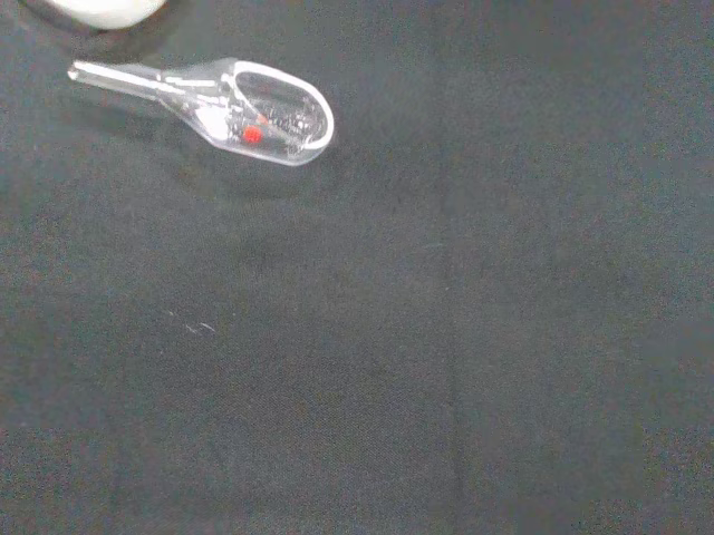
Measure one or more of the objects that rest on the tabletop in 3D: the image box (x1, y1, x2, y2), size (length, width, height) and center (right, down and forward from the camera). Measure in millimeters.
clear plastic scoop: [68, 59, 334, 166]; [108, 31, 23]; [-63, -71, 290] mm

